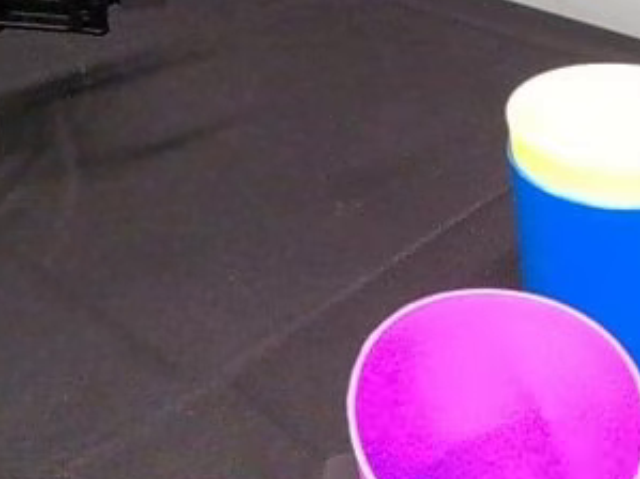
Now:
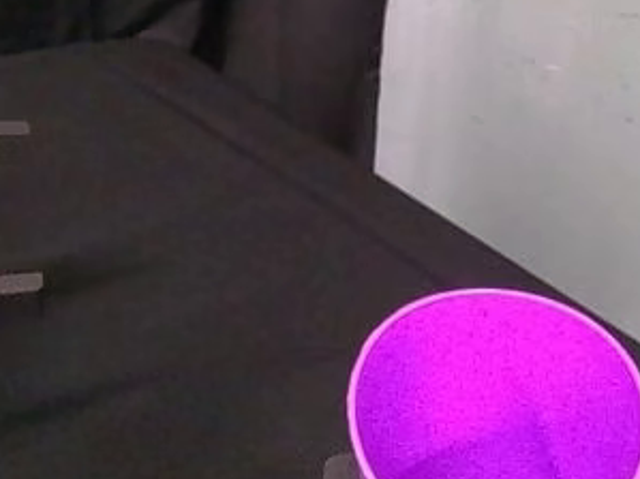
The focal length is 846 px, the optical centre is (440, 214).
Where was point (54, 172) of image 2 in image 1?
hidden
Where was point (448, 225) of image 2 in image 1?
out of view
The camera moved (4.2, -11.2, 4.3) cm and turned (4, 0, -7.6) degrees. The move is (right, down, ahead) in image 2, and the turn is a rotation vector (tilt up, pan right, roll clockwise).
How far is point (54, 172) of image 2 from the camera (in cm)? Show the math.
Same point in image 1: hidden, so can't triangulate
Depth: about 56.3 cm
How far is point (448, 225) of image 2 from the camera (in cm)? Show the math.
Same point in image 1: out of view, so can't triangulate
Depth: about 54.7 cm
